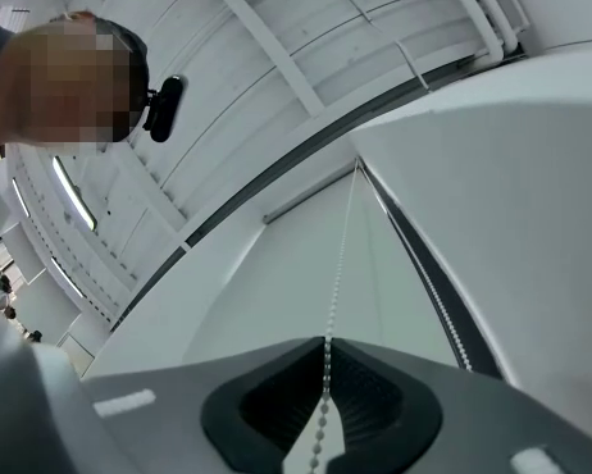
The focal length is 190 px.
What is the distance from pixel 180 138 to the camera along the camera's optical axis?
1.493 metres

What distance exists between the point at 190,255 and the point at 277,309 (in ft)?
1.601

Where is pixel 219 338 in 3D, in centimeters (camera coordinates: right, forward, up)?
(-23.8, 53.7, -30.1)

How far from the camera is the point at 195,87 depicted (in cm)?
126.6

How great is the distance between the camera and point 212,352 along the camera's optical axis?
1.660 ft

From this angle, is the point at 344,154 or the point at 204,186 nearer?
the point at 344,154

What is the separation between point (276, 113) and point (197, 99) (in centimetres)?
66.6

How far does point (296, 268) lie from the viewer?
0.582m

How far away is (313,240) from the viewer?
667mm

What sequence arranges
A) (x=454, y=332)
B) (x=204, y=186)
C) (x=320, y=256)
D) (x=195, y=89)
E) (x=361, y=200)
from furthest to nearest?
1. (x=204, y=186)
2. (x=195, y=89)
3. (x=361, y=200)
4. (x=320, y=256)
5. (x=454, y=332)

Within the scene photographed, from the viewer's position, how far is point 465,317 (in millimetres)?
166

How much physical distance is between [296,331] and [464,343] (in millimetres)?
304

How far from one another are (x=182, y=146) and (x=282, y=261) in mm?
1525

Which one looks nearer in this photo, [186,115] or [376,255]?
[376,255]

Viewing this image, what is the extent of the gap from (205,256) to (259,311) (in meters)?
0.435

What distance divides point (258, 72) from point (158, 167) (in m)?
1.245

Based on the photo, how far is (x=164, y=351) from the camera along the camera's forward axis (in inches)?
19.89

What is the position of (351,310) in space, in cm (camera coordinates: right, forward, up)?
(9.9, 32.7, -13.5)

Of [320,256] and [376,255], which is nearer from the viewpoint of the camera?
[376,255]

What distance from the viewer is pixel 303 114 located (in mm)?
1221

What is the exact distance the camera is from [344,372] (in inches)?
3.02

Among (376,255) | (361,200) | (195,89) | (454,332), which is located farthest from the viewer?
(195,89)

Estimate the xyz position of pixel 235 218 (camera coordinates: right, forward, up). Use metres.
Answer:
(-0.346, 1.100, 0.105)
